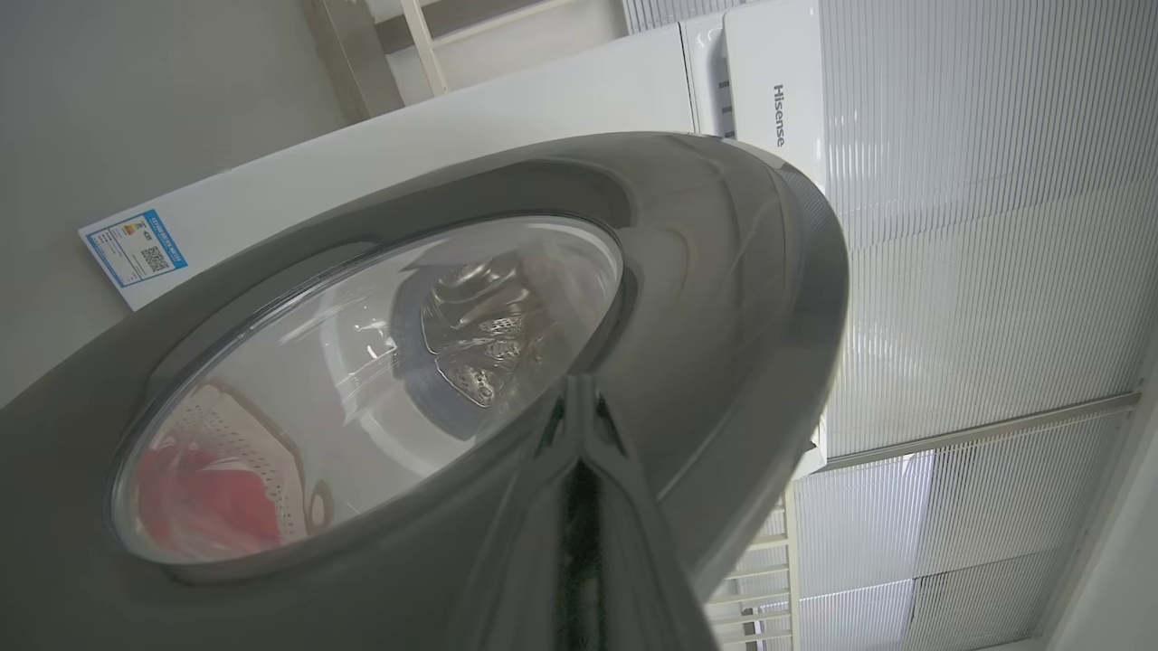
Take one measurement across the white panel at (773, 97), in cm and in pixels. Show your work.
Real size ≈ 8.3 cm
Opposite edges: (732, 100), (823, 94)
Size in pixels = √((823 - 732)² + (100 - 94)²) = 91 px
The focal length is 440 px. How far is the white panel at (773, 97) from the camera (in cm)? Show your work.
Depth = focal length · real size / size in pixels = 440 · 8.3 / 91 = 40.1 cm
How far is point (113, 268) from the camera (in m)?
0.464
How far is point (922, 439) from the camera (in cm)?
162.8
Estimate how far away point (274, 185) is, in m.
0.422
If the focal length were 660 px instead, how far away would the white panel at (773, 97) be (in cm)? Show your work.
Depth = focal length · real size / size in pixels = 660 · 8.3 / 91 = 60.2 cm
